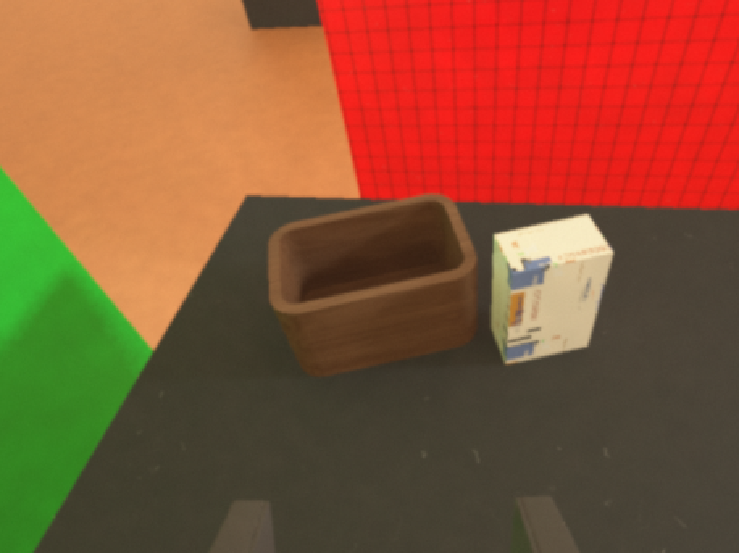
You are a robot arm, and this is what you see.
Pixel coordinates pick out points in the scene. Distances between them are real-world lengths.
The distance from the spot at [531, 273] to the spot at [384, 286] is 9.4cm.
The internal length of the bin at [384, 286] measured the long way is 12.7cm.
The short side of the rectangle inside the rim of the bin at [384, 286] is 7.7cm.
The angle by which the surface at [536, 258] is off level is 2°.
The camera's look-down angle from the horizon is 46°.
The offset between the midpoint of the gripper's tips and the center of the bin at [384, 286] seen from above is 22.8cm.
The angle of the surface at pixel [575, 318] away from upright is 0°.
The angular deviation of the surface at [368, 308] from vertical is 0°.
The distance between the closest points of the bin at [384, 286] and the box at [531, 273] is 1.1cm.
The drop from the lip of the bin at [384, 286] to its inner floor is 7.0cm.
